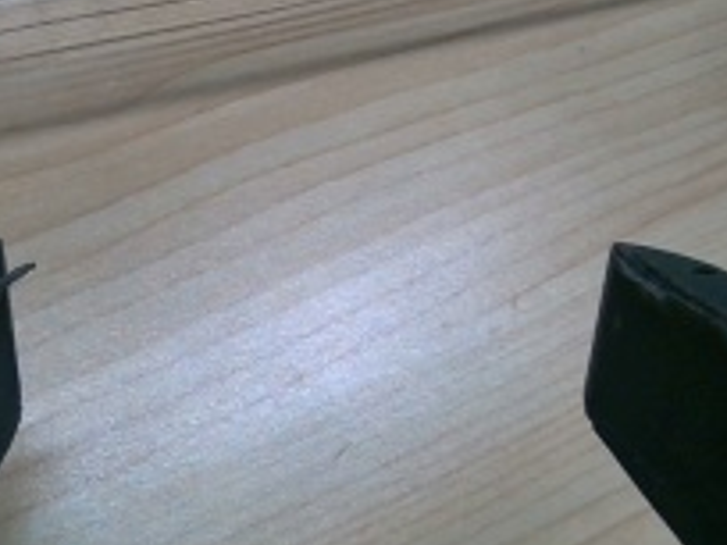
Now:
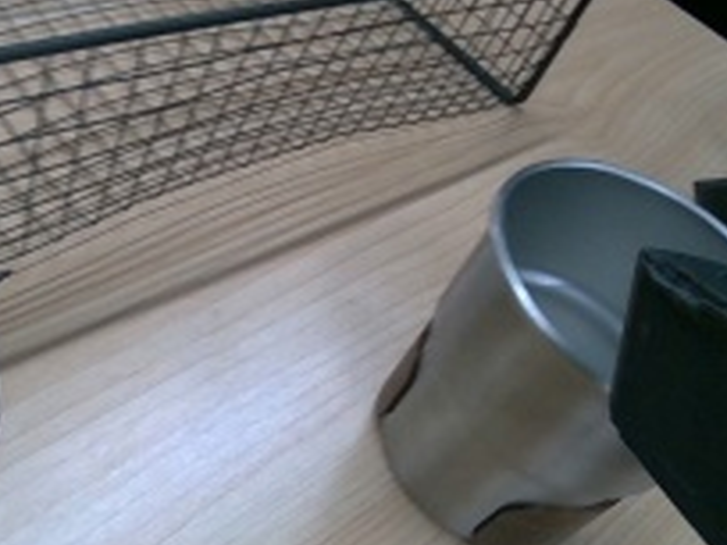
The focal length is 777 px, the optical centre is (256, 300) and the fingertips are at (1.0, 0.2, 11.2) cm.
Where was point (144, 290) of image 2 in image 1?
[494, 12]
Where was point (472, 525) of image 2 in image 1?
out of view
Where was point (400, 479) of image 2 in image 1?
out of view
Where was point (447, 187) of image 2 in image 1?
out of view
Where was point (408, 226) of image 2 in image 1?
out of view
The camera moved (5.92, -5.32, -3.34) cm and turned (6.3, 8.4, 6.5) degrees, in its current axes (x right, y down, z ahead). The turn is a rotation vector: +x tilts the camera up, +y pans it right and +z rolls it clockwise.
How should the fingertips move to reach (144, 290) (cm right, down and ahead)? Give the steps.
In image 1: (494, 12)
Lens distortion: small
Corrected for the turn = (494, 12) rotated by (-6.3, -8.4, -6.5) degrees = (341, 96)
Shift in x = 341 − 144 = 197 px
Pixels from centre = 341 − 256 = 85 px
Depth = (focal length × move right − pixels from centre × move ahead) / shift = (777 × 5.92 − 85 × (-3.34)) / 197 = (4599.84 − (-283.9)) / 197 = 4883.74 / 197 = 24.8 cm
Right of the camera = (x − centre x) × depth / focal length = (144 − 256) × 24.8 / 777 = -3.6 cm
Down from the camera = (y − centre y) × depth / focal length = (290 − 300) × 24.8 / 777 = -0.3 cm
From the fingertips = (right, down, depth) − fingertips = (-3.6, -0.3, 24.8) − (1.0, 0.2, 11.2) = (-4.6, -0.5, 13.6) cm
Between the fingers? no
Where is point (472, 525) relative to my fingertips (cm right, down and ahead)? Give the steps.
In image 1: out of view, so can't triangulate
Depth ≈ 21.0 cm
Right of the camera = (x − centre x) × depth / focal length = (472 − 256) × 21.0 / 777 = 5.8 cm
Down from the camera = (y − centre y) × depth / focal length = (525 − 300) × 21.0 / 777 = 6.1 cm
From the fingertips = (right, down, depth) − fingertips = (5.8, 6.1, 21.0) − (1.0, 0.2, 11.2) = (4.8, 5.9, 9.8) cm
Between the fingers? no
